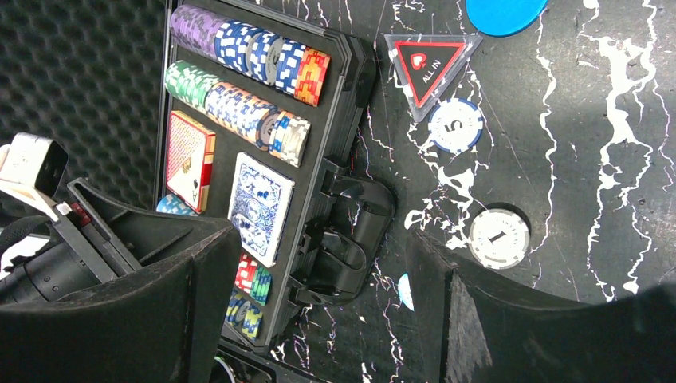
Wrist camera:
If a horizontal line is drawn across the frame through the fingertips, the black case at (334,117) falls above it.
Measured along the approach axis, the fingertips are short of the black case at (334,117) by 126 millimetres.
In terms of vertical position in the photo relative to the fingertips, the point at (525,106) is further up.
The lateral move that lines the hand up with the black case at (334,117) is 6 millimetres to the right.
